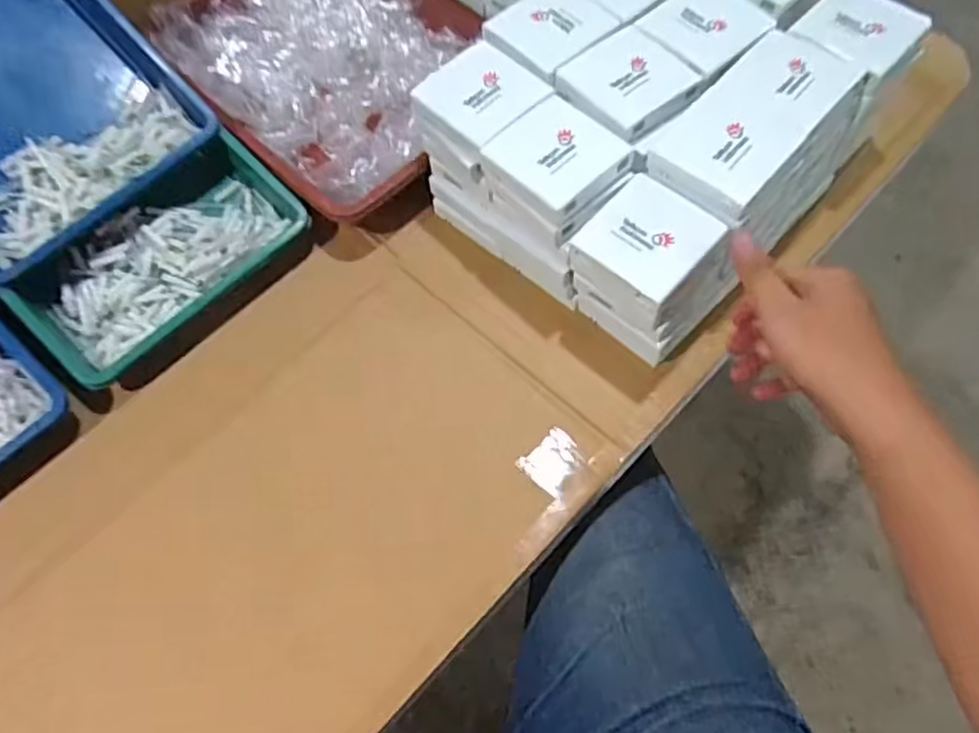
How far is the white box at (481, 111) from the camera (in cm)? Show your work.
Edge pixels: (422, 132), (507, 55)
Actual size ≈ 9.4 cm
Apparent size = √((507 - 422)² + (132 - 55)²) = 115 px
Focal length ≈ 700 px
Depth = focal length · actual size / apparent size = 700 · 9.4 / 115 = 57.2 cm
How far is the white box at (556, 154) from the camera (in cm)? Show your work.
Edge pixels: (480, 153), (631, 147)
Actual size ≈ 11.7 cm
Apparent size = √((631 - 480)² + (153 - 147)²) = 151 px
Depth = focal length · actual size / apparent size = 700 · 11.7 / 151 = 54.2 cm
